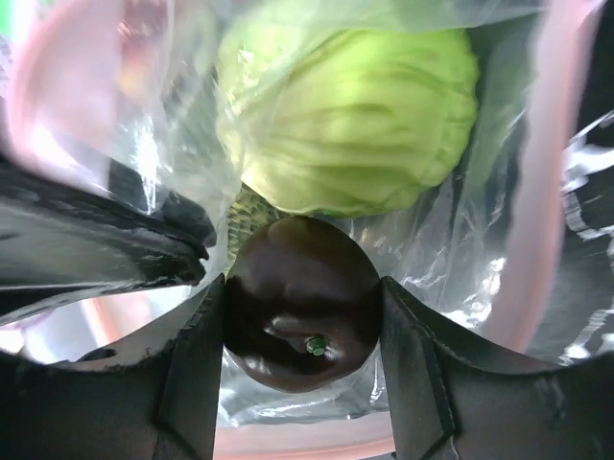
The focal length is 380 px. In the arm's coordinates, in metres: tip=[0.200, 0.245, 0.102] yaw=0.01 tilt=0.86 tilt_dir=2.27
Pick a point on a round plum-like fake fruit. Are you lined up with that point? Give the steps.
Round plum-like fake fruit: pixel (299, 321)
Spot straight below the gripper: (402, 234)
Gap right in the picture ≈ 0.018 m (as if seen from straight overhead; perspective puts the point's pixel left of the landing spot)
Gap up in the picture ≈ 0.000 m
Picture right, in the arm's axes = (cos(yaw), sin(yaw)) = (cos(0.01), sin(0.01)) = (1.000, 0.010)
Picture up, in the arm's axes = (-sin(yaw), cos(yaw)) = (-0.010, 1.000)
Move = gap right * picture right + gap up * picture up = 0.018 * (1.000, 0.010) + 0.000 * (-0.010, 1.000) = (0.018, 0.000) m
Goal = tip + move = (0.200, 0.245) + (0.018, 0.000) = (0.218, 0.245) m
Length of the move = sqrt(0.018^2 + 0.000^2) = 0.018 m
Lined up (within 0.02 m)? 0.018 < 0.02, so yes
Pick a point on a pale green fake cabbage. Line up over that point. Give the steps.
Pale green fake cabbage: pixel (355, 115)
Spot straight below the gripper: (402, 234)
Gap right in the picture ≈ 0.007 m (as if seen from straight overhead; perspective puts the point's pixel left of the landing spot)
Gap up in the picture ≈ 0.065 m
Picture right, in the arm's axes = (cos(yaw), sin(yaw)) = (cos(0.01), sin(0.01)) = (1.000, 0.010)
Picture up, in the arm's axes = (-sin(yaw), cos(yaw)) = (-0.010, 1.000)
Move = gap right * picture right + gap up * picture up = 0.007 * (1.000, 0.010) + 0.065 * (-0.010, 1.000) = (0.006, 0.065) m
Goal = tip + move = (0.200, 0.245) + (0.006, 0.065) = (0.206, 0.310) m
Length of the move = sqrt(0.006^2 + 0.065^2) = 0.065 m
Lined up to begin with (within 0.02 m)? 0.065 >= 0.02, so no
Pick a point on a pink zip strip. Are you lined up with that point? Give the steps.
Pink zip strip: pixel (537, 192)
Spot straight below the gripper: (402, 234)
Gap right in the picture ≈ 0.067 m
Gap up in the picture ≈ 0.030 m
Picture right, in the arm's axes = (cos(yaw), sin(yaw)) = (cos(0.01), sin(0.01)) = (1.000, 0.010)
Picture up, in the arm's axes = (-sin(yaw), cos(yaw)) = (-0.010, 1.000)
Move = gap right * picture right + gap up * picture up = 0.067 * (1.000, 0.010) + 0.030 * (-0.010, 1.000) = (0.067, 0.031) m
Goal = tip + move = (0.200, 0.245) + (0.067, 0.031) = (0.267, 0.276) m
Length of the move = sqrt(0.067^2 + 0.031^2) = 0.074 m
Lined up (within 0.02 m)? 0.074 >= 0.02, so no
